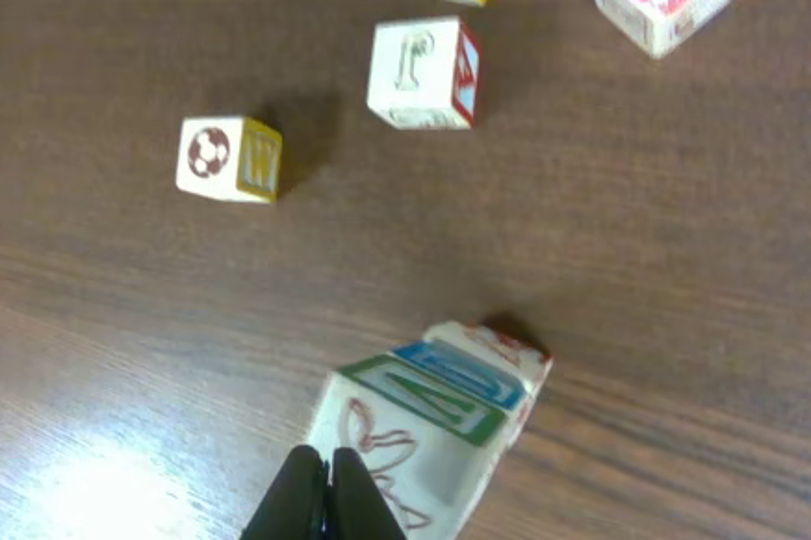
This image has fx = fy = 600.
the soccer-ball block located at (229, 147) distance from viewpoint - 239 mm
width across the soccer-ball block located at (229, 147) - 42 mm
